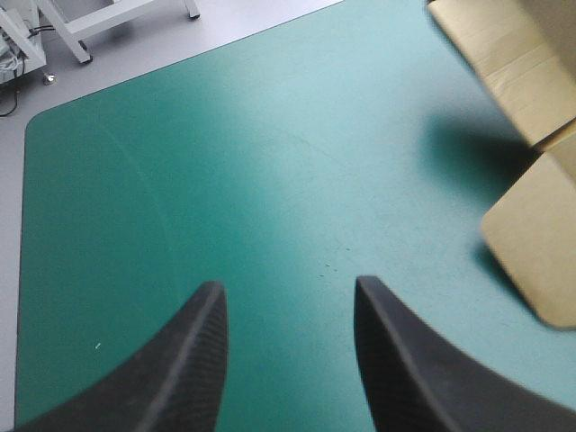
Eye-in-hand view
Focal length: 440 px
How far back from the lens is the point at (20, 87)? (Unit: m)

2.360 m from the camera.

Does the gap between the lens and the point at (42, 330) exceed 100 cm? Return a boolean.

false

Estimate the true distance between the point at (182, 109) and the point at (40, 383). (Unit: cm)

I get 38.7 cm.

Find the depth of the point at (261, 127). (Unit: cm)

60.5 cm, roughly.

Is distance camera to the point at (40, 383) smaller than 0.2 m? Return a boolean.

false

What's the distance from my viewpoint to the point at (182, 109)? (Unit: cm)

The point at (182, 109) sits about 65.4 cm away.

